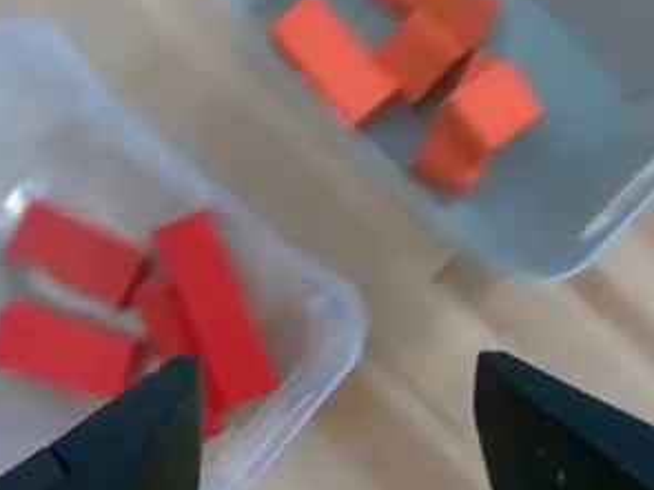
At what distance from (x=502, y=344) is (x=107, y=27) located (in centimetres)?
25.4

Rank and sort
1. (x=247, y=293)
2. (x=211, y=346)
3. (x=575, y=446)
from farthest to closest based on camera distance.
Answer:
(x=247, y=293)
(x=211, y=346)
(x=575, y=446)

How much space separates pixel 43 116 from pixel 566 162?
263mm

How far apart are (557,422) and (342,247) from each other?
0.28 meters

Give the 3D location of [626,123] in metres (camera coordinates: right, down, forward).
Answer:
(0.148, -0.060, 0.369)

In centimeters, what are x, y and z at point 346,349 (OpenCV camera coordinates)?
(0.9, 5.1, 34.7)

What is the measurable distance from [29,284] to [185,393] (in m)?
0.28

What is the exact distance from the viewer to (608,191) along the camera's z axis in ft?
1.19

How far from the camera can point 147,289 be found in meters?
0.32

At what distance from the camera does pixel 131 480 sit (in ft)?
0.23

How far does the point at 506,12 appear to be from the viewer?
0.38 metres

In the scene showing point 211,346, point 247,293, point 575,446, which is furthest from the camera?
point 247,293

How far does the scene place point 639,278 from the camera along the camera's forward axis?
1.189 ft

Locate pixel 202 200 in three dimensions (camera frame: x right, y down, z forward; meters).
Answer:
(-0.062, -0.022, 0.353)

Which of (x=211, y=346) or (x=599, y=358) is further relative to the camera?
(x=599, y=358)

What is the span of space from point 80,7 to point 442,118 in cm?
19.4

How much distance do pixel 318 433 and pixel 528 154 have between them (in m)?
0.17

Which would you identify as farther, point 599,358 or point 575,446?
point 599,358

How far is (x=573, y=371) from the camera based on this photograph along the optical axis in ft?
1.16

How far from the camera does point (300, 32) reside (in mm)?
336

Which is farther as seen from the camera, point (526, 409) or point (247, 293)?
point (247, 293)

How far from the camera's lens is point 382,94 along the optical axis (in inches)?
13.19

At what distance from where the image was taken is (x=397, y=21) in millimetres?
370
